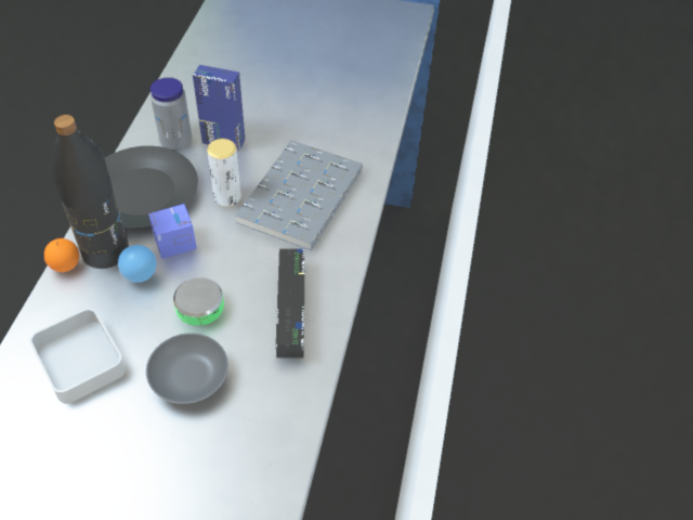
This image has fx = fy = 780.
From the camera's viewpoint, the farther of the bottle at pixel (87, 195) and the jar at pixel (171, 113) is the jar.
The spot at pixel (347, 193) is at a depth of 5.0ft.
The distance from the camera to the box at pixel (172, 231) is 4.5ft.
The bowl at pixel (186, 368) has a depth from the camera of 4.2ft.
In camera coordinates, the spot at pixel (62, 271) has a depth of 4.5ft.
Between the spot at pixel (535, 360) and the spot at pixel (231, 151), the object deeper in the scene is the spot at pixel (535, 360).
